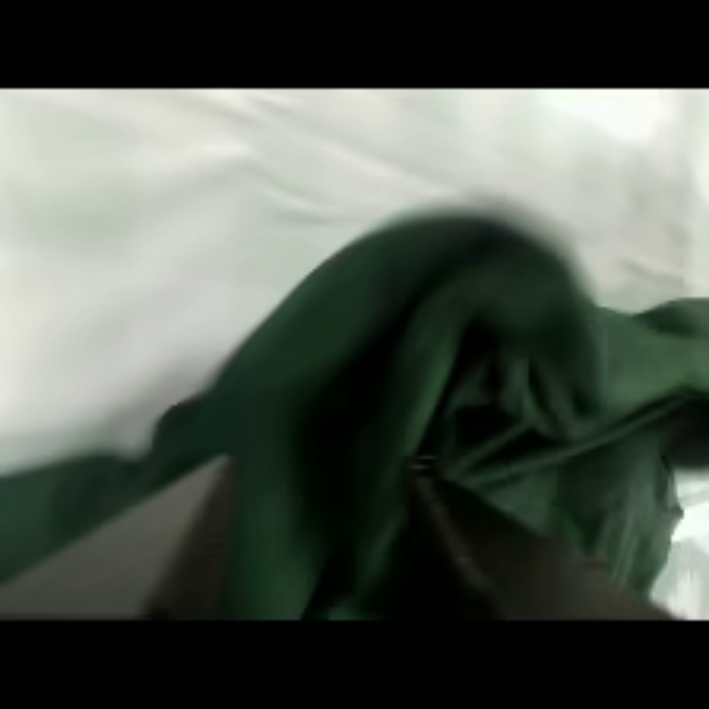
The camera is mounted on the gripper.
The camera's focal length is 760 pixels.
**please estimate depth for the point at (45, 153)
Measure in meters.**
0.196 m

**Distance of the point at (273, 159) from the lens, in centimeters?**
25.3 cm

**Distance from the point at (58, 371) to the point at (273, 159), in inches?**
4.0 in

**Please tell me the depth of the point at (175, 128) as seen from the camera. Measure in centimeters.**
22.4 cm

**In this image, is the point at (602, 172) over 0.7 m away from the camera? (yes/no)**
No

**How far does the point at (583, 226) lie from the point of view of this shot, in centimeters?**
42.6 cm

